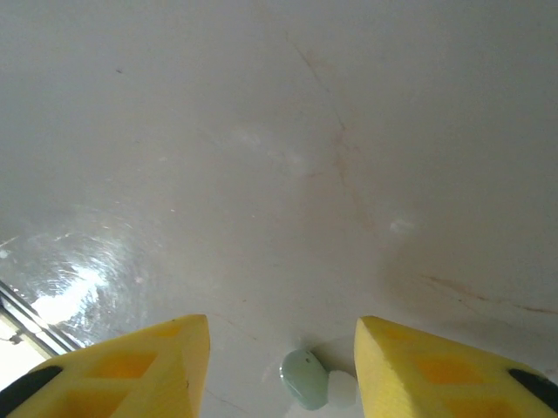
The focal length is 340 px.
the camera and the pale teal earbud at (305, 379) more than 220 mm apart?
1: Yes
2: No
2: No
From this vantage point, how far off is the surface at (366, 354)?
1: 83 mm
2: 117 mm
1: 83 mm
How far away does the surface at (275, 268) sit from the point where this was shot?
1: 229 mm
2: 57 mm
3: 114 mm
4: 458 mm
3: 114 mm
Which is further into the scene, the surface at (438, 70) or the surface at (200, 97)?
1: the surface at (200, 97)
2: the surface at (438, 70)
1: the surface at (200, 97)
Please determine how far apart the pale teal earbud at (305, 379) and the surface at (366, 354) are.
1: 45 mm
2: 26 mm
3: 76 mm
1: 45 mm
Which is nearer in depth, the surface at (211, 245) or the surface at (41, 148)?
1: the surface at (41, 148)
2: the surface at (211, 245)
2: the surface at (211, 245)
